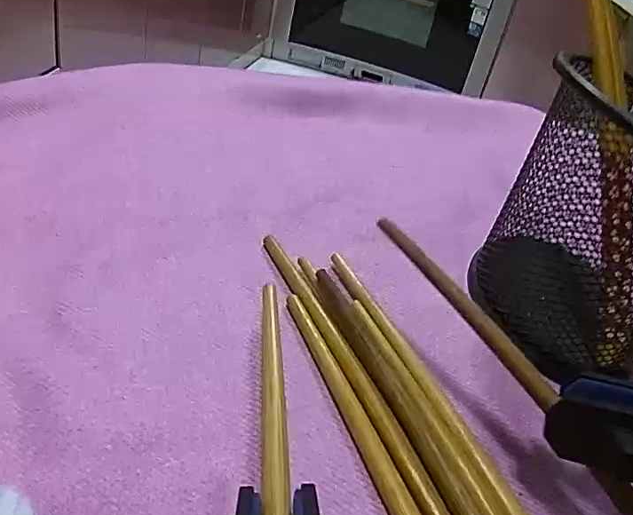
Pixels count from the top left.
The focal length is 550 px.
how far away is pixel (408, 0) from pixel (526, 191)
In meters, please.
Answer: 2.083
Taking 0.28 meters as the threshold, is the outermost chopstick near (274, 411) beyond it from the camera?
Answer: no
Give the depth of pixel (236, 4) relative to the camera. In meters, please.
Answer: 1.774
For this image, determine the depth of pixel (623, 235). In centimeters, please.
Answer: 14.7
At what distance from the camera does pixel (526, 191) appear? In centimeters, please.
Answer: 17.5
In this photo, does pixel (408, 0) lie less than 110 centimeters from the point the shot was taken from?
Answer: no
